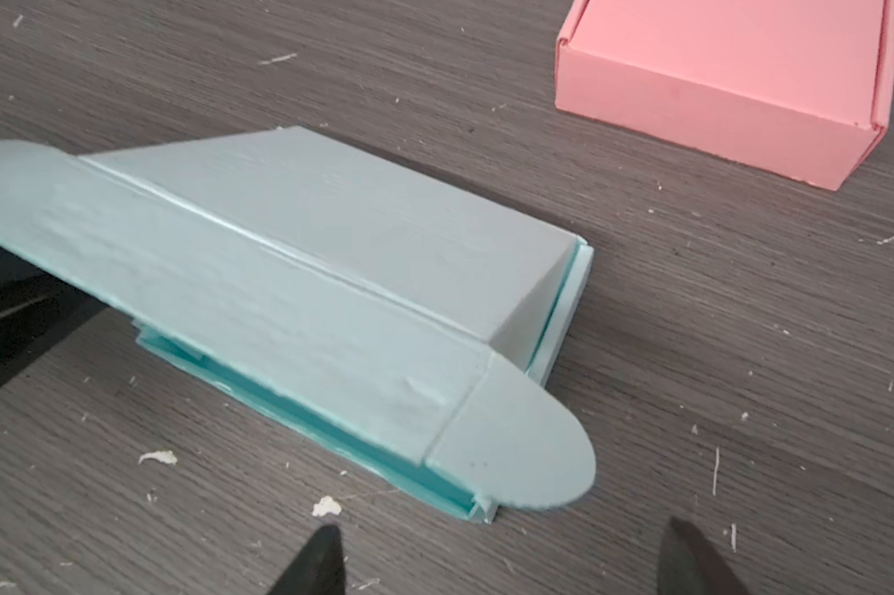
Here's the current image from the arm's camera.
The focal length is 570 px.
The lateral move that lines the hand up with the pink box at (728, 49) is 100 millimeters to the right.
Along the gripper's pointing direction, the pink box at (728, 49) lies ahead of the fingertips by 216 millimeters.
